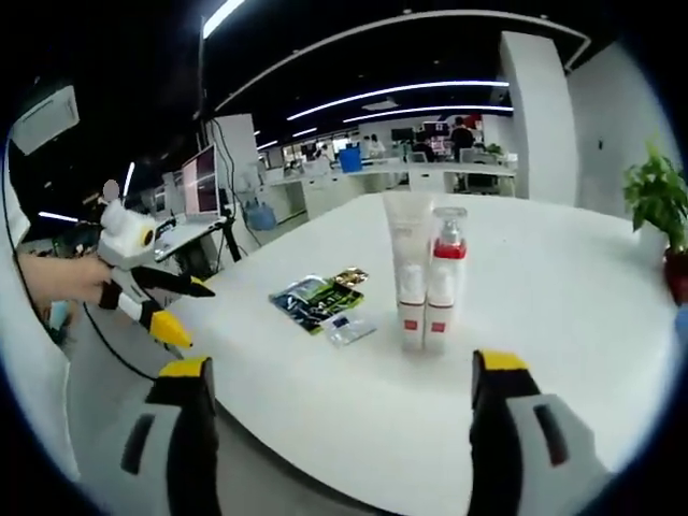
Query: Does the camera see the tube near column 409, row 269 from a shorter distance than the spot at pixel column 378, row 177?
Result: Yes
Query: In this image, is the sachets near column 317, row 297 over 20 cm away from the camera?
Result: Yes
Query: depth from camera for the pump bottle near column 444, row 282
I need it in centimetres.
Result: 20.6
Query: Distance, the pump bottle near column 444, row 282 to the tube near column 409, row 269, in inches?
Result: 1.5
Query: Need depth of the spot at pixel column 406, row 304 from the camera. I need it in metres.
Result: 0.229
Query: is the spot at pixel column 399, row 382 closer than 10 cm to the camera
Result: No
